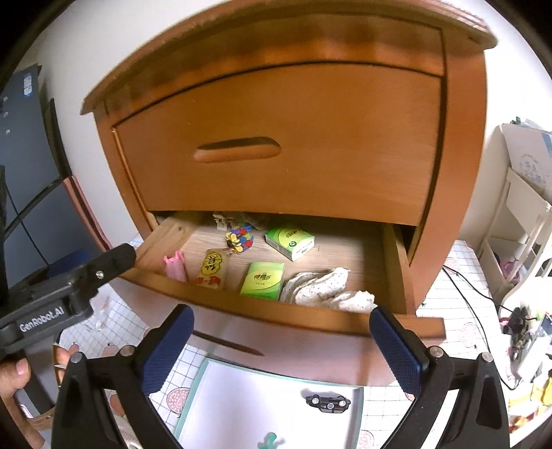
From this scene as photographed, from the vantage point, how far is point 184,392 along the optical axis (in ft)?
1.029

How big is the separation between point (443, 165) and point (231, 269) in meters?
0.298

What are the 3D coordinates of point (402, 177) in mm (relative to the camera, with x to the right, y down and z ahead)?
(110, -59, 160)

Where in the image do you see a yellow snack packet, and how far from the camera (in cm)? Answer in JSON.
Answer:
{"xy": [211, 268], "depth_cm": 27.9}

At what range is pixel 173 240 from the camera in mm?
341

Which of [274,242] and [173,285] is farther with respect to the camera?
[274,242]

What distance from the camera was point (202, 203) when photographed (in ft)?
0.818

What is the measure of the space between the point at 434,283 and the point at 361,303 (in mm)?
409

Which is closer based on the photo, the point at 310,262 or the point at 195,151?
the point at 195,151

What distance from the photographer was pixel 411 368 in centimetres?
6.2

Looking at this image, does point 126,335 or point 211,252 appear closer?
point 211,252

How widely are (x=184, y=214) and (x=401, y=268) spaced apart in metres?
0.355

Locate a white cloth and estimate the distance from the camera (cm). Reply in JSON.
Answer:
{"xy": [321, 287], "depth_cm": 21.5}

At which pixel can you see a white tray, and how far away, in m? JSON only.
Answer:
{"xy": [242, 397], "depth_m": 0.305}

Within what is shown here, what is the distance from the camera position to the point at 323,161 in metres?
0.175

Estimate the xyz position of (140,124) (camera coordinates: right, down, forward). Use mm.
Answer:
(-171, -148, 189)

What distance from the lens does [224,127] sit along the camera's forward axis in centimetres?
17.7

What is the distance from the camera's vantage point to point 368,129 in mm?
144

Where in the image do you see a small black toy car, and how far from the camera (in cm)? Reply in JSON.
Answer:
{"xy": [328, 404], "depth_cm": 25.9}

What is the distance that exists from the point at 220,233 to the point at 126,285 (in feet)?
0.703

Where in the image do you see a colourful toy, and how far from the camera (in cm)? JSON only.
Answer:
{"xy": [240, 241], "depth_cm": 31.8}

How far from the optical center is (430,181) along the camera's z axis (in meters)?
0.151
